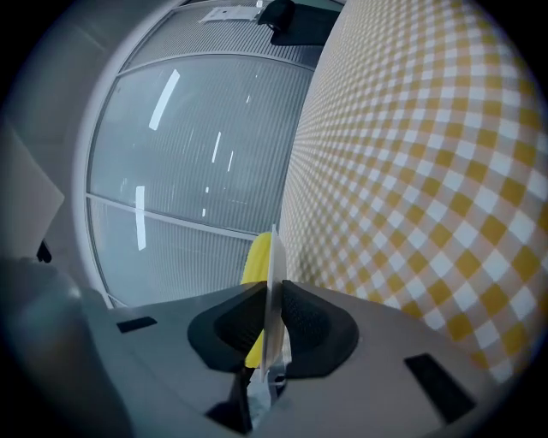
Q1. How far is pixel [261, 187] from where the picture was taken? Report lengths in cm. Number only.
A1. 64.0

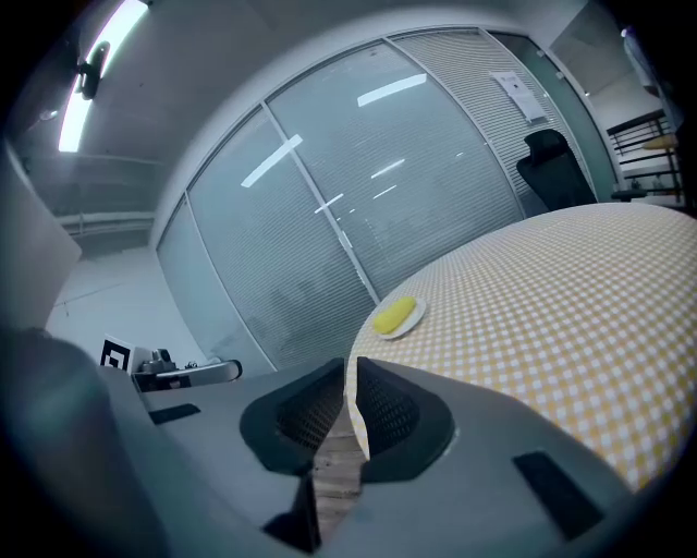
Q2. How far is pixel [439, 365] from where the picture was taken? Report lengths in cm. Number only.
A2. 22.7

